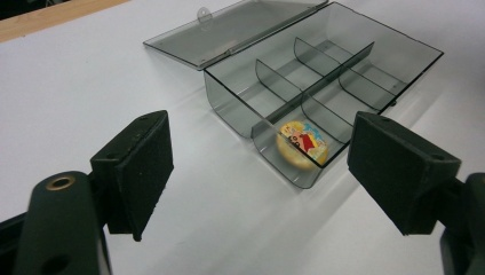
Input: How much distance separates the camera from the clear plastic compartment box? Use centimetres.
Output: 23.7
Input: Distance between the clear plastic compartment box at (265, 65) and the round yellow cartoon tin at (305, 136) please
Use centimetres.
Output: 8.0
